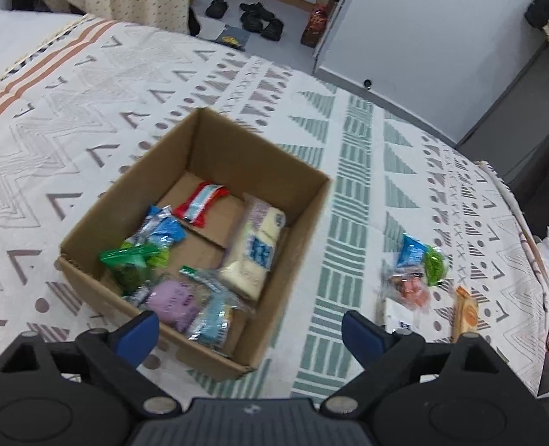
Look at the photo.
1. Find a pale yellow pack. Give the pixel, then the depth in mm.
(255, 250), 285 millimeters
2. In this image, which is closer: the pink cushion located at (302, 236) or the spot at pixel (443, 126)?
I don't see any pink cushion in this image.
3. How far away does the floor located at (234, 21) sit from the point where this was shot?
Approximately 1632 millimeters.
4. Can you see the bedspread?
yes
